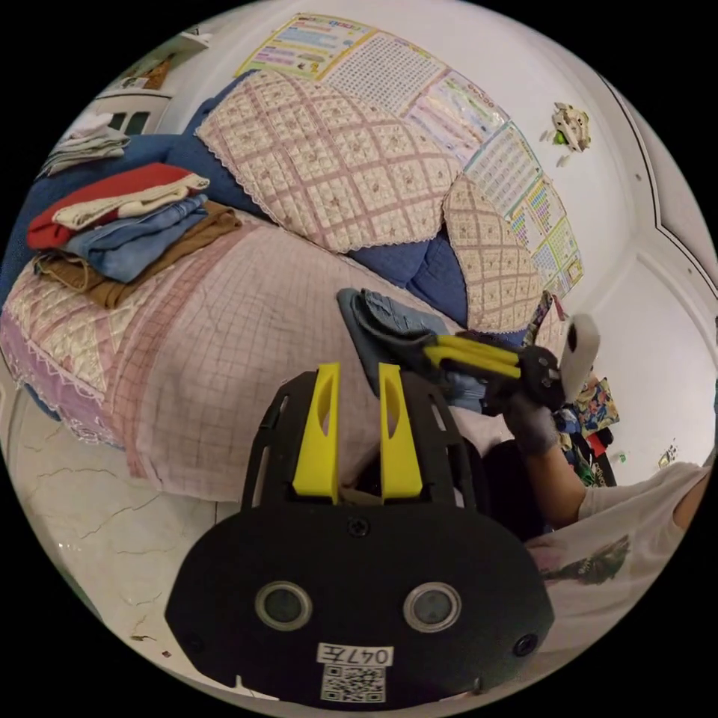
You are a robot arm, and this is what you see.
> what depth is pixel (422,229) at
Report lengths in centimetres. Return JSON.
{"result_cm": 74.9}
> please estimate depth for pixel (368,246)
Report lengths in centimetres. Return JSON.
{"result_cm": 71.8}
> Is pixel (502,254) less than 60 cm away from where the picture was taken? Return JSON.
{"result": false}
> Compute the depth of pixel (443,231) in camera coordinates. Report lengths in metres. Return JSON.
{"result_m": 0.836}
